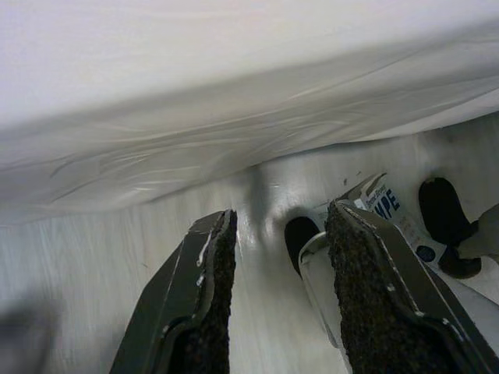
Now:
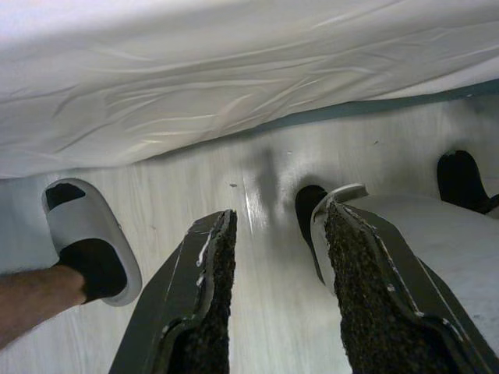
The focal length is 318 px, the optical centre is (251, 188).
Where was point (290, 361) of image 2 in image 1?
out of view
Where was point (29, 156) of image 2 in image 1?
[22, 208]
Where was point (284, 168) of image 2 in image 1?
[272, 201]
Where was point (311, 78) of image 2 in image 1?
[291, 132]
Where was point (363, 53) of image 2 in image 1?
[337, 112]
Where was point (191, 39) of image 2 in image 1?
[179, 114]
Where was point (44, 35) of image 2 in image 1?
[46, 119]
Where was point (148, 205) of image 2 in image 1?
[140, 243]
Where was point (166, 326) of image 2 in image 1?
on the gripper
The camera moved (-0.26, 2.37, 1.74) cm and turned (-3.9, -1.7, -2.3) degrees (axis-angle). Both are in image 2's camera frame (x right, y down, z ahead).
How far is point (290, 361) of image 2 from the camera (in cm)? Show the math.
Match in image 1: out of view, so can't triangulate
Depth ≈ 62.8 cm
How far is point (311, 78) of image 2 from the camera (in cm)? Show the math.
Match in image 1: (291, 132)
Lens distortion: small
Without the rotation = (291, 132) rotated by (3.9, 1.7, 2.3) degrees = (304, 111)
Parallax in y = 111 − 78 = 33 px
Pixels from centre = 111 − 188 = -77 px
Depth = (focal length × move down − pixels from centre × move ahead) / parallax = (318 × 2.37 − (-77) × 1.74) / 33 = (753.66 − (-133.98)) / 33 = 887.64 / 33 = 26.9 cm
